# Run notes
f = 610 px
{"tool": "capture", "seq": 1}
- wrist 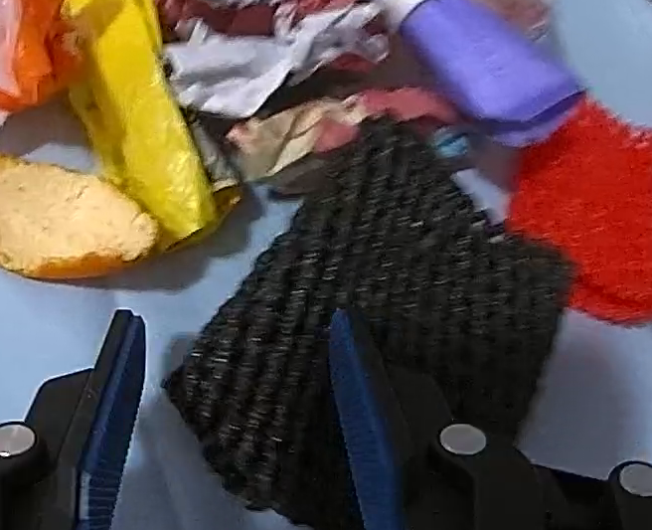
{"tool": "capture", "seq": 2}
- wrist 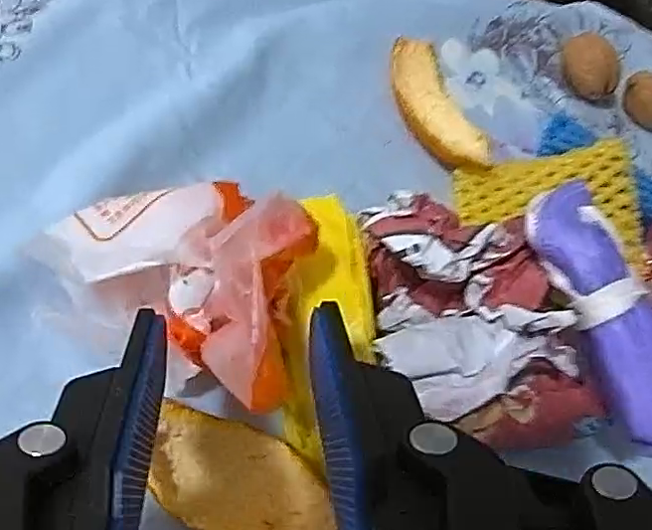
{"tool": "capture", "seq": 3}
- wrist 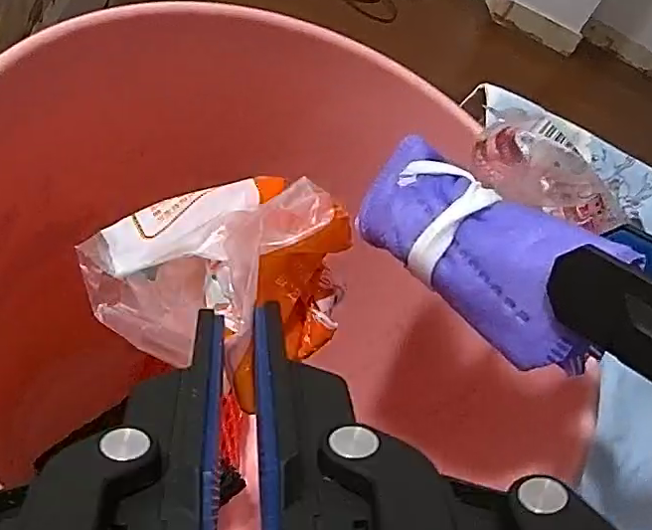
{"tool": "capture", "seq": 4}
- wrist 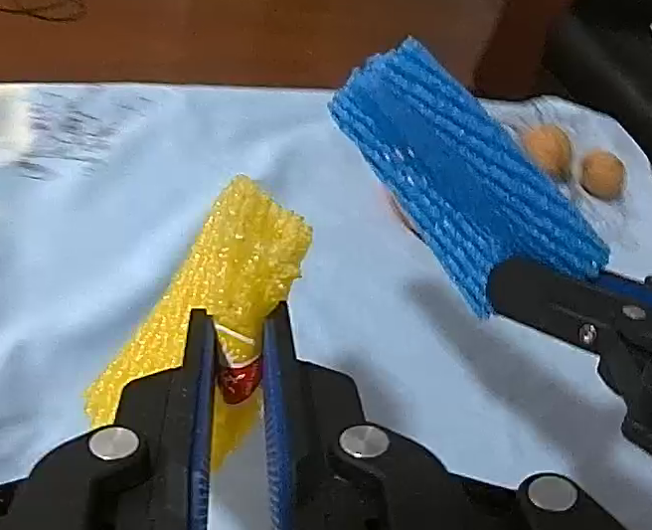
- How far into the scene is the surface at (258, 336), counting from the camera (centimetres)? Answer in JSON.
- {"value_cm": 12.6}
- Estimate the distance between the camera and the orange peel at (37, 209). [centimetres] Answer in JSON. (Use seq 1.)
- {"value_cm": 14.7}
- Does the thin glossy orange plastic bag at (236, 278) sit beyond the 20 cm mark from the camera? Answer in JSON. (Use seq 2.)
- {"value": false}
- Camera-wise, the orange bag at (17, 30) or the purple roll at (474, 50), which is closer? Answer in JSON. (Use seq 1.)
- {"value": "orange bag"}
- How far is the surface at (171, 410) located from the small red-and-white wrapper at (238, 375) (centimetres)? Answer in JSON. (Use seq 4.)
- {"value_cm": 3.2}
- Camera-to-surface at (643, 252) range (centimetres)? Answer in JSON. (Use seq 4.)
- {"value_cm": 39.5}
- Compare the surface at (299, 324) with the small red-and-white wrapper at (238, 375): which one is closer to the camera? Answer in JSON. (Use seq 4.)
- {"value": "small red-and-white wrapper at (238, 375)"}
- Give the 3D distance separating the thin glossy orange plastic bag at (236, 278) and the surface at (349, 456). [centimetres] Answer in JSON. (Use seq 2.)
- {"value_cm": 6.0}
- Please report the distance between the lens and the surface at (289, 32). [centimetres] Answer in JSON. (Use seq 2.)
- {"value_cm": 25.1}
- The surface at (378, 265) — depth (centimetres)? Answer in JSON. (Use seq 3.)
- {"value_cm": 29.5}
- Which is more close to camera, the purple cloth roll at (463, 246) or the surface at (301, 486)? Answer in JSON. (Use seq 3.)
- {"value": "surface at (301, 486)"}
